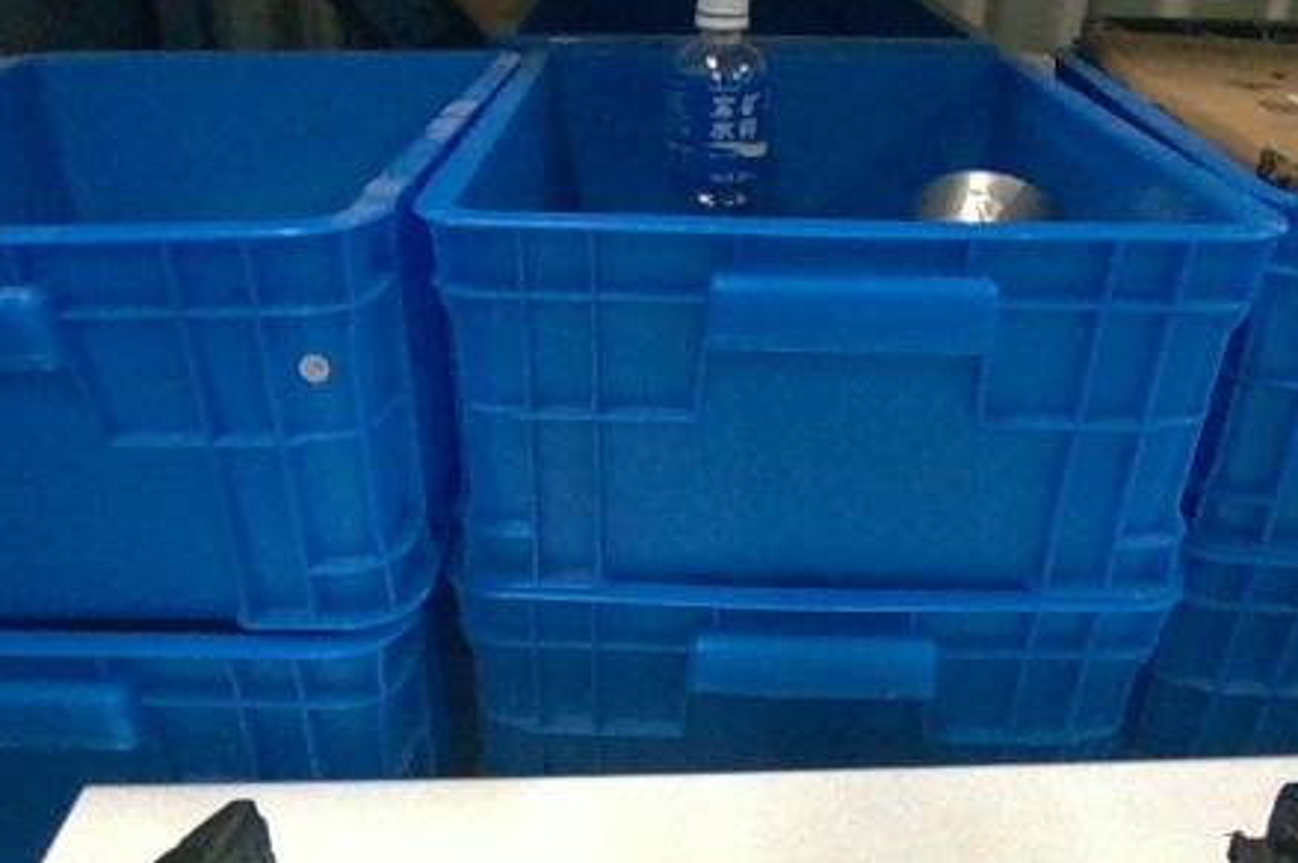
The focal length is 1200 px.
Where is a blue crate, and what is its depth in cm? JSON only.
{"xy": [826, 391], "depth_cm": 45.1}
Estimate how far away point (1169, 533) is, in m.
0.490
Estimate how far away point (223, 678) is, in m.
0.468
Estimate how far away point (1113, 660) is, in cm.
51.5
